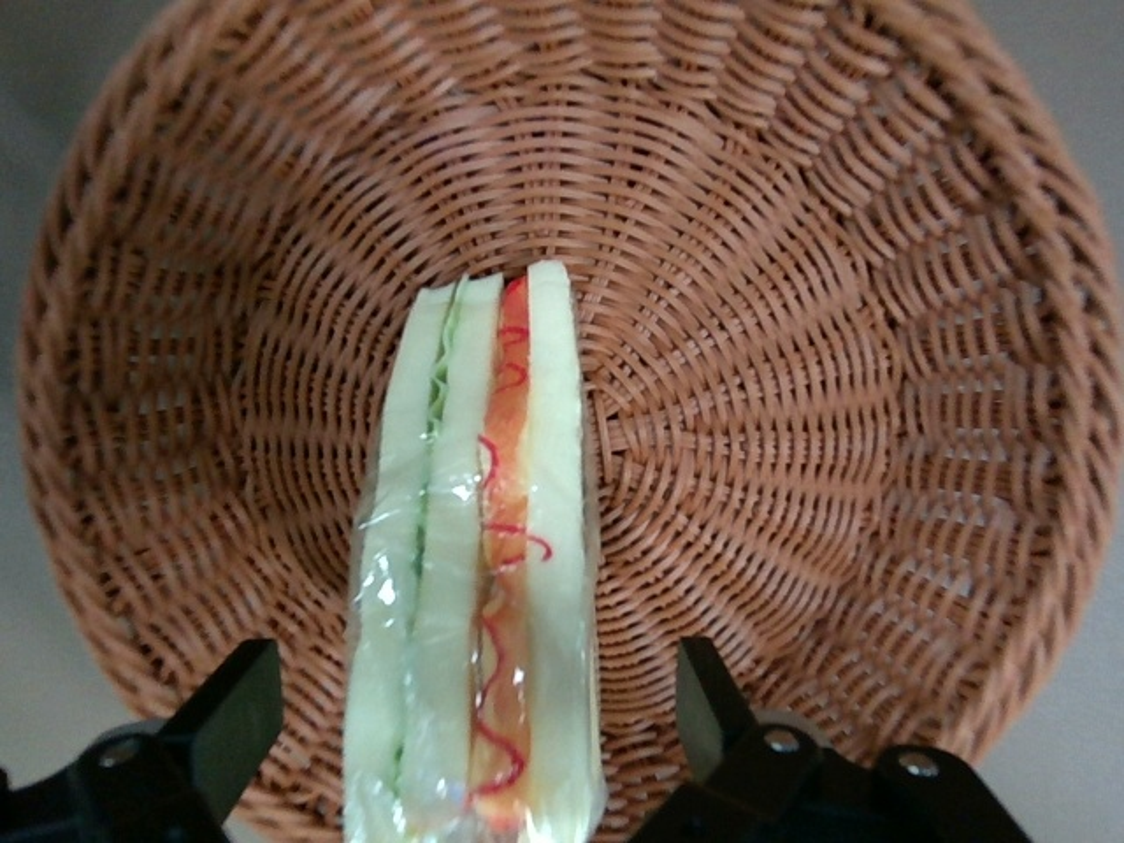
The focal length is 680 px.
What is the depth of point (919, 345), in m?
0.204
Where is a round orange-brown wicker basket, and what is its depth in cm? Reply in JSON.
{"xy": [791, 350], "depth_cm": 21.0}
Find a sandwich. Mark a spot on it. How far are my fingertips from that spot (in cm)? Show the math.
Where the fingertips would meet: at (516, 648), depth ≈ 16.3 cm
Sandwich: at (478, 545), depth ≈ 15.0 cm
Forward = object depth − fingertip depth = 15.0 − 16.3 = -1.3 cm
Right of the fingertips ≈ -0.7 cm
Down from the fingertips ≈ -2.7 cm
Straight-line distance = √(forward² + right² + down²) = √((-1.3)² + (-0.7)² + (-2.7)²) = 3.1 cm
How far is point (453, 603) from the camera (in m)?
0.144
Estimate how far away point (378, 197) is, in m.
0.208
